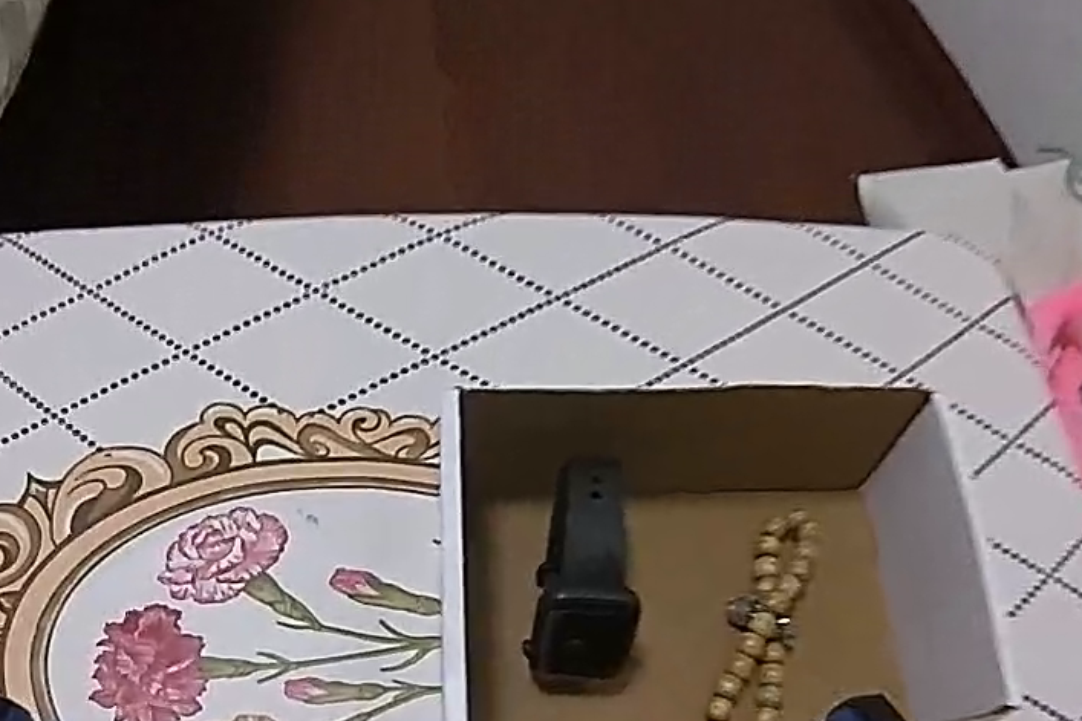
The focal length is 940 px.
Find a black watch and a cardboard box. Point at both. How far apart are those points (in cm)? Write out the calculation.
Black watch: at (582, 640), depth ≈ 29.4 cm
Cardboard box: at (896, 613), depth ≈ 32.3 cm
Offset across the image ≈ 13.0 cm
Depth offset = 32.3 - 29.4 = 2.9 cm
Distance = √(offset across the image² + depth offset²) = √(13.0² + 2.9²) = 13.3 cm
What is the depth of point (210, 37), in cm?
122.4
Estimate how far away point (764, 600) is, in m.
0.323
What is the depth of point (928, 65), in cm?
117.4
